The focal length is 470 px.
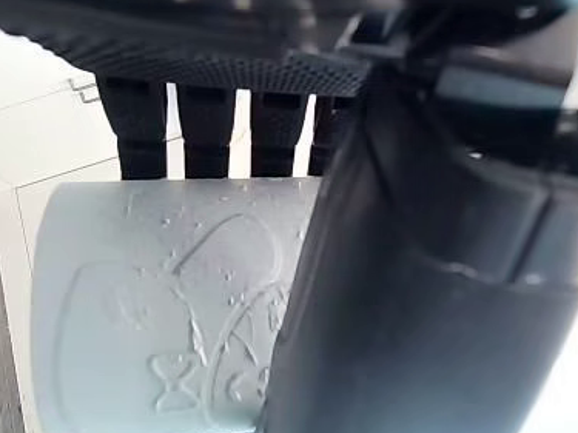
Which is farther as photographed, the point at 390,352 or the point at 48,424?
the point at 48,424

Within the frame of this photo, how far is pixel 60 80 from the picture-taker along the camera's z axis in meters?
1.180

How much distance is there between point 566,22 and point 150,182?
0.085 m

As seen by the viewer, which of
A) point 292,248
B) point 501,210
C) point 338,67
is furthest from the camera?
point 292,248

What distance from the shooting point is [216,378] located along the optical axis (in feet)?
0.302

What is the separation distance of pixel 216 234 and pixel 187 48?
52 millimetres

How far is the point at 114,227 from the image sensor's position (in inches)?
3.98

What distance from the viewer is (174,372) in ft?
0.301

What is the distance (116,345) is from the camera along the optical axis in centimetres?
9.2

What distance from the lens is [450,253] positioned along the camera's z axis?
0.049m

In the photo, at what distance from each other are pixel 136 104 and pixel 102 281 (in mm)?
44

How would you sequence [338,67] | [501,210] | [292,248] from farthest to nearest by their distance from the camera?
[292,248] → [338,67] → [501,210]

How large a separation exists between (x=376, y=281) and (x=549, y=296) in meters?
0.018

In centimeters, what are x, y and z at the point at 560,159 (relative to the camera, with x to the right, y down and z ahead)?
(2.9, -0.6, 5.0)

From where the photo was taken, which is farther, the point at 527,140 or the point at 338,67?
the point at 338,67

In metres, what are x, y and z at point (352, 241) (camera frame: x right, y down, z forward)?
(0.007, 0.003, 0.055)

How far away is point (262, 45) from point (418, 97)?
0.018m

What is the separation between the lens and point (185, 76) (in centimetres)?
8.7

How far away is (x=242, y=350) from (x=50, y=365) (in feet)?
0.122

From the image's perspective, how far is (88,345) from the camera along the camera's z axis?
92 mm

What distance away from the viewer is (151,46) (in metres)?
0.056

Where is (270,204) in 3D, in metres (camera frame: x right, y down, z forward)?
(-0.004, -0.003, 0.106)

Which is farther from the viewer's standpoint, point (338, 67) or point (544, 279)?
point (338, 67)
